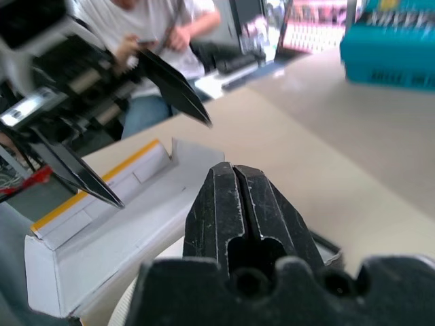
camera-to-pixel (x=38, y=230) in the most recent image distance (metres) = 0.293
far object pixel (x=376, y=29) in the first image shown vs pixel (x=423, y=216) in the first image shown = pixel (x=376, y=29) in the first image shown
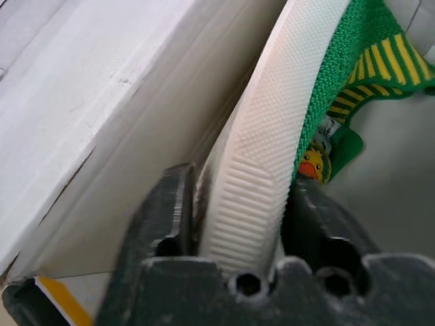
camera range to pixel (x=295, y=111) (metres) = 0.074
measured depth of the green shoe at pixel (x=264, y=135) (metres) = 0.070
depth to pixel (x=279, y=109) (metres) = 0.073
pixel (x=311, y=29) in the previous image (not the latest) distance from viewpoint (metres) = 0.789
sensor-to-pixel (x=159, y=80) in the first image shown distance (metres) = 0.207
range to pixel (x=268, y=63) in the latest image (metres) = 0.076
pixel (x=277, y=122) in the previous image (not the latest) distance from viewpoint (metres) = 0.461
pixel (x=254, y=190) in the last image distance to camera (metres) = 0.066
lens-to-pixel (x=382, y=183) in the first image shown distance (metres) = 0.307
